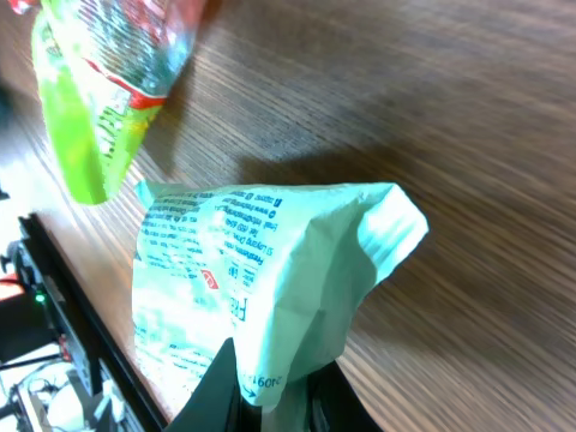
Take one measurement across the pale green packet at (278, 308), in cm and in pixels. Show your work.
True size ≈ 4.1 cm
Edge pixels: (278, 400), (279, 186)
Size in pixels = sqrt((279 - 278)^2 + (400 - 186)^2) = 214 px
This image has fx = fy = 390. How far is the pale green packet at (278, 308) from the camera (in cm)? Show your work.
Distance from the camera = focal length * true size / size in pixels = 390 * 4.1 / 214 = 7.5 cm
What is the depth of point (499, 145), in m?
0.09
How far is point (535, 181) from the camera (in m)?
0.08
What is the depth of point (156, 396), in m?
0.31
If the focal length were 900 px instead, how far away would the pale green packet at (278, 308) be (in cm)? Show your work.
Distance from the camera = focal length * true size / size in pixels = 900 * 4.1 / 214 = 17.2 cm
